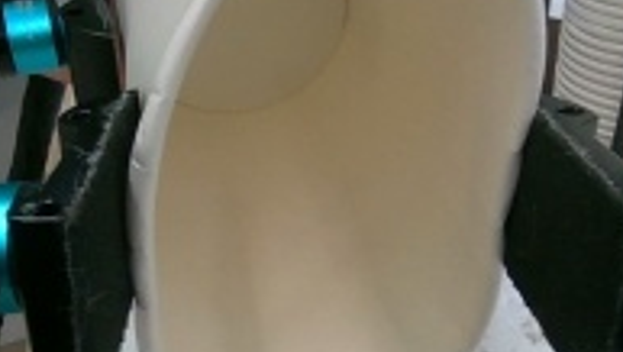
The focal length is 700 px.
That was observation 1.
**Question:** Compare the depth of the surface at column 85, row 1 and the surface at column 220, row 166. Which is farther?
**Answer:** surface at column 220, row 166

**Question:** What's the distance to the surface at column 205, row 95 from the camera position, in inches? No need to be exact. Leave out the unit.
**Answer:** 7

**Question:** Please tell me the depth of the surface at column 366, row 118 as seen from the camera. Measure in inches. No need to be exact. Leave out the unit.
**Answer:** 6

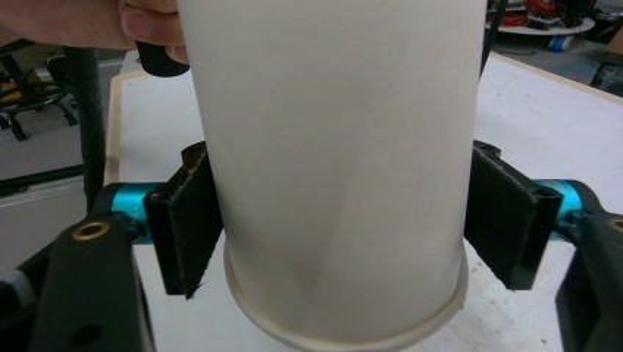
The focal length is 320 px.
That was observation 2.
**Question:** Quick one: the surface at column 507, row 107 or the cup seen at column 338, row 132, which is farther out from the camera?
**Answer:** surface at column 507, row 107

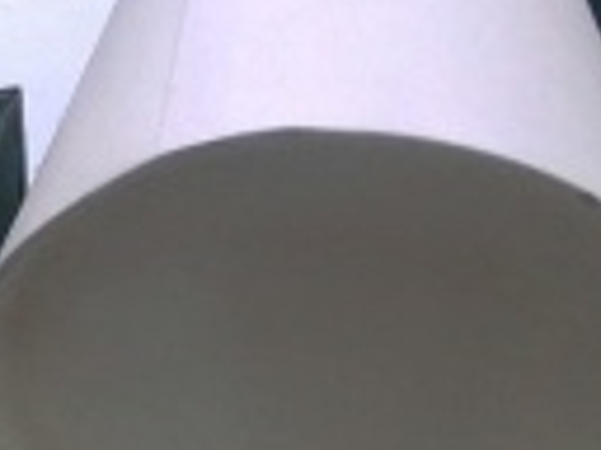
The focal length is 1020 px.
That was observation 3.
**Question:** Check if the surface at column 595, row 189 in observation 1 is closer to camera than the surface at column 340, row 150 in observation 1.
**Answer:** yes

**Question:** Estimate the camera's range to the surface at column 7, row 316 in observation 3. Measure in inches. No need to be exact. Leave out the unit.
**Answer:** 3

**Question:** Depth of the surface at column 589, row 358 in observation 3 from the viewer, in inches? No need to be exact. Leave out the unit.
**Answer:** 3

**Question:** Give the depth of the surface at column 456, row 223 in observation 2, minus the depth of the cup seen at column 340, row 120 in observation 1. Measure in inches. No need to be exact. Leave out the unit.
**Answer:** -3

